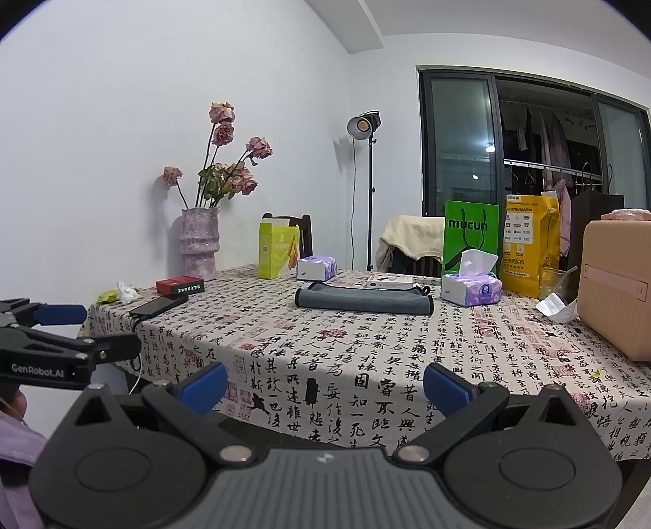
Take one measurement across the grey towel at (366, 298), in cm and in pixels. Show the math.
Actual size: about 29.6 cm
Edge pixels: (295, 295), (433, 301)
Apparent size = sqrt((433 - 295)^2 + (301 - 295)^2) = 138 px
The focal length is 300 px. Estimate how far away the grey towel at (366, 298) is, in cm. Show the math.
Distance = focal length * actual size / apparent size = 300 * 29.6 / 138 = 64.3 cm
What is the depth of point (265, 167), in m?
1.36
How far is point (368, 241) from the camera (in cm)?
227.9
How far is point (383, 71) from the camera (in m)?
2.09
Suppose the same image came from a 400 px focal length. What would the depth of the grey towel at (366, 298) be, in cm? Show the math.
Distance = focal length * actual size / apparent size = 400 * 29.6 / 138 = 85.8 cm
